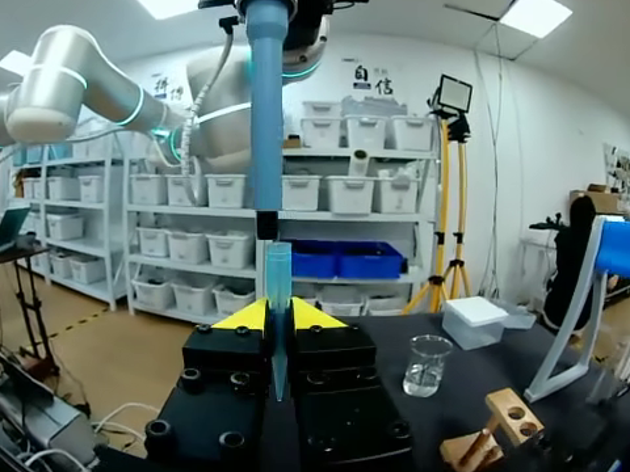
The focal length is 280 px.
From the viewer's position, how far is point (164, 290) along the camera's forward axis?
1.90m

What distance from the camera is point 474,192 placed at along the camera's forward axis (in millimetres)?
2224

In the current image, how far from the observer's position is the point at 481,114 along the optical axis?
212.3cm

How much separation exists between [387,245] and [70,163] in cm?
304.9

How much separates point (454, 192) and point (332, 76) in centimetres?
148.3

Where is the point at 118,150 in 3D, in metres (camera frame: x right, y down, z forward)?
(-1.709, -0.714, 1.895)

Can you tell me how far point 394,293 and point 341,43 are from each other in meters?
2.27

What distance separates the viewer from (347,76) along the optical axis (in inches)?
84.44

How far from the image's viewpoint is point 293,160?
2.16 m

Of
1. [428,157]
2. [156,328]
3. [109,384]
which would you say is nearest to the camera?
[109,384]

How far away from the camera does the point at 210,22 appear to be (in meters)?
1.79

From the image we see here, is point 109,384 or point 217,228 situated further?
point 217,228

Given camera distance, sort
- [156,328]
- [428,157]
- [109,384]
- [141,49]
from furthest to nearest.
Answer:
[141,49], [156,328], [428,157], [109,384]

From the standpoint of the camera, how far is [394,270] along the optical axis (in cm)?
175.8

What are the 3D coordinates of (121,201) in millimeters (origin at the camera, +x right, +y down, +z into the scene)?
(-1885, -292, 2221)

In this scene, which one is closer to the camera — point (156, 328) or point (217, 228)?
point (156, 328)

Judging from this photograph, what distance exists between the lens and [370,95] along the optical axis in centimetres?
216.0

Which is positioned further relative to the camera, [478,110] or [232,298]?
[478,110]

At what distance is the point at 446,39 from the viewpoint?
1.97 m

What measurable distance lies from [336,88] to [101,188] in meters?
2.26

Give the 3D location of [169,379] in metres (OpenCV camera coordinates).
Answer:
(-0.790, 0.863, 1.284)

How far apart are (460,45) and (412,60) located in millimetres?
627

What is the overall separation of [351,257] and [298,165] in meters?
0.90
